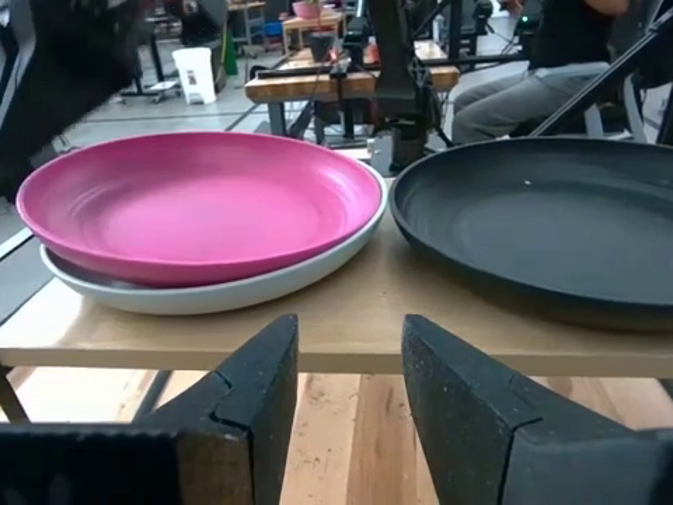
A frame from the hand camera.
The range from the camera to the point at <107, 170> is 28 centimetres.
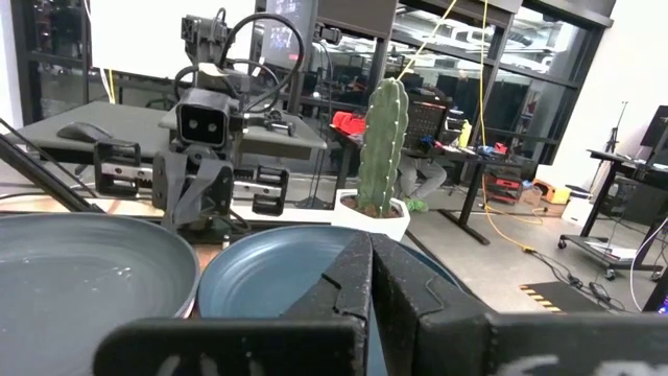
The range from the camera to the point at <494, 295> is 223 centimetres.
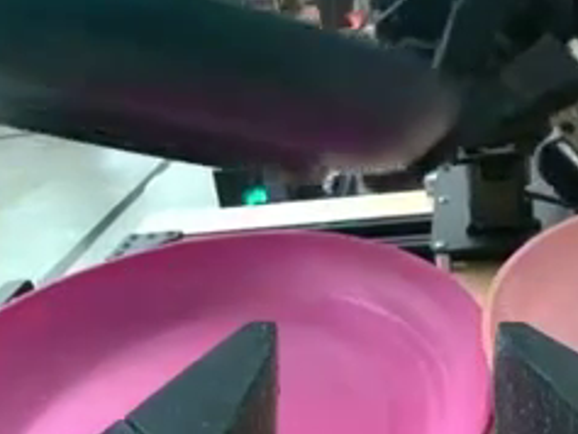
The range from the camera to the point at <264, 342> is 10 centimetres.
